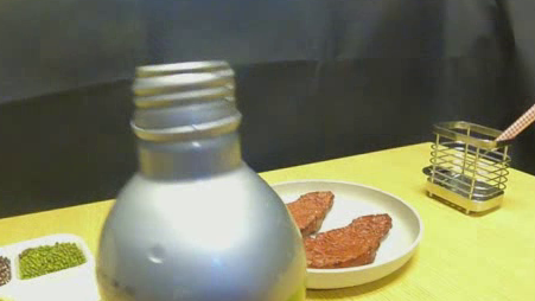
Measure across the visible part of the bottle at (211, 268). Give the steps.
Physical size: about 5.5 cm
Endpoints: (97, 274), (304, 264)
Size in the image = sqrt((304 - 97)^2 + (274 - 264)^2) = 207 px
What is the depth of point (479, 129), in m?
0.436
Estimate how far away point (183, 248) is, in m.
0.089
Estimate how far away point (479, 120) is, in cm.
79.1
